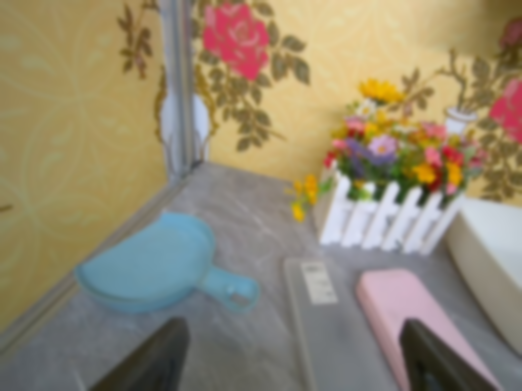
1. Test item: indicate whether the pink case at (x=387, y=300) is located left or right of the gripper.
right
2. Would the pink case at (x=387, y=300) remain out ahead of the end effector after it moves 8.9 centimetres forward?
Yes
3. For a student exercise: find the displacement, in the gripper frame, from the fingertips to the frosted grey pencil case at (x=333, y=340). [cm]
4 right, 14 down, 9 forward
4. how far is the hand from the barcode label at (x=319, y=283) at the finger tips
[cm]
20
